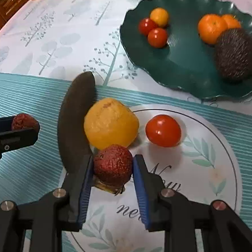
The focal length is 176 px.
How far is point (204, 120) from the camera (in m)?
0.180
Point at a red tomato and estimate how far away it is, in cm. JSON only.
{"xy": [163, 131], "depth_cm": 16.3}
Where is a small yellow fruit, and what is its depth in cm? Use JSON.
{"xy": [159, 16], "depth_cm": 23.2}
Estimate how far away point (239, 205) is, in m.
0.130
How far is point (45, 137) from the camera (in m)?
0.221
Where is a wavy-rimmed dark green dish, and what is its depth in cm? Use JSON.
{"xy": [186, 76], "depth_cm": 20.1}
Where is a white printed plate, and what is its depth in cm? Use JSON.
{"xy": [206, 175], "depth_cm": 15.5}
